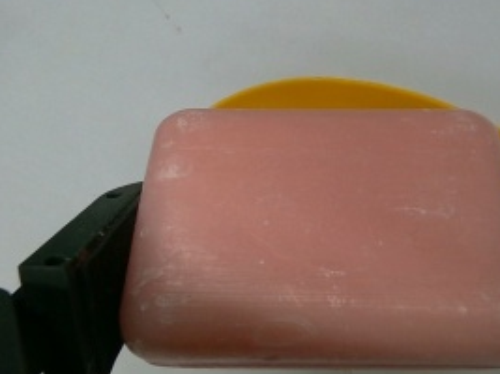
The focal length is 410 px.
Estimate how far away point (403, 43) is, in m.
0.195
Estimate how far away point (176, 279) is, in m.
0.065
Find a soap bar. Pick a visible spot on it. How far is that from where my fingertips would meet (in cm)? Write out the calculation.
Where the fingertips would meet: at (319, 212), depth ~ 11.2 cm
Soap bar: at (334, 251), depth ~ 6.7 cm
Forward = object depth - fingertip depth = 6.7 - 11.2 = -4.5 cm
Right of the fingertips ~ -0.1 cm
Down from the fingertips ~ 0.4 cm
Total distance = sqrt(forward**2 + right**2 + down**2) = sqrt((-4.5)**2 + (-0.1)**2 + 0.4**2) = 4.5 cm
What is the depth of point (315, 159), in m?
0.076
